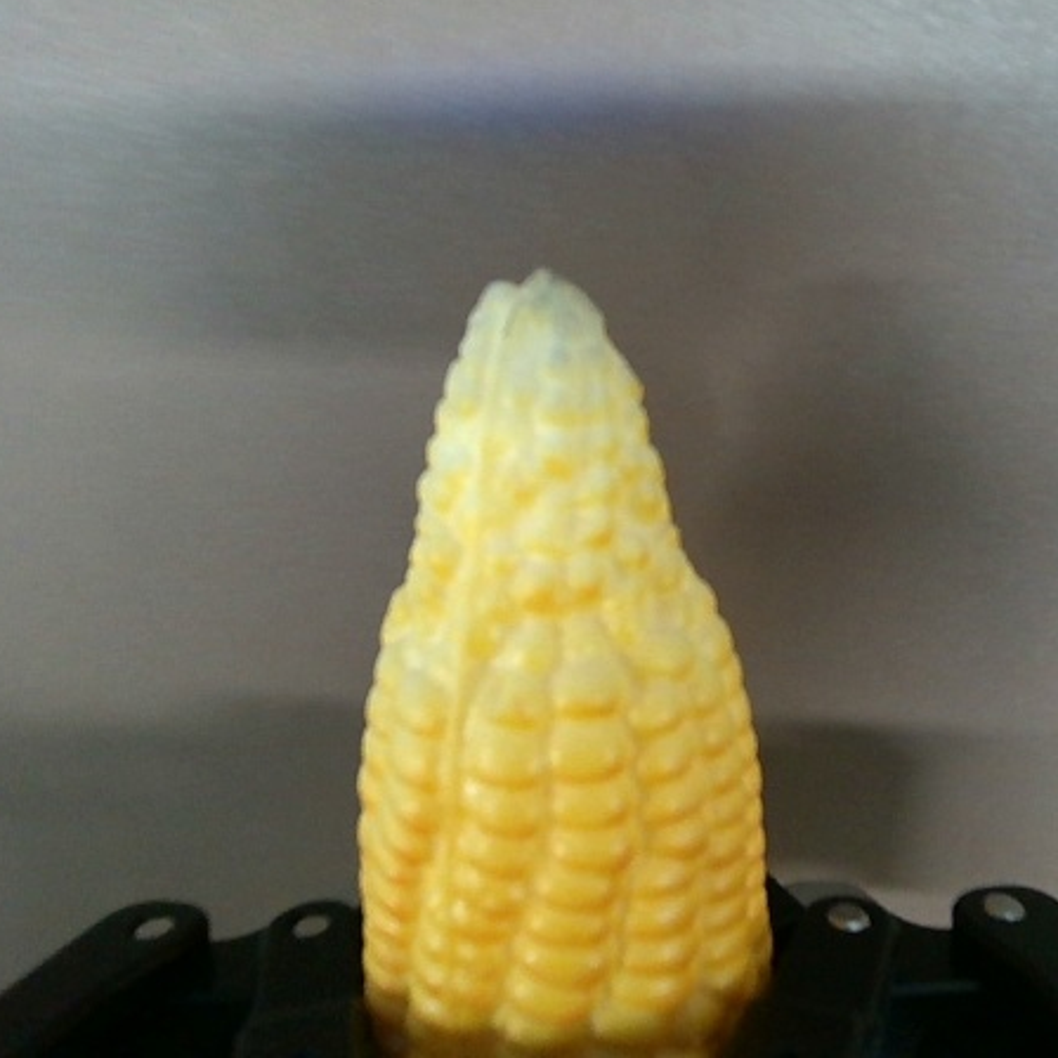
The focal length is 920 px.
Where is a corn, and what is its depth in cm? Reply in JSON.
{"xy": [560, 780], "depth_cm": 8.4}
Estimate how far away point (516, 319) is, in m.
0.093
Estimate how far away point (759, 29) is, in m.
0.108
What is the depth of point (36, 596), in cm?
15.7
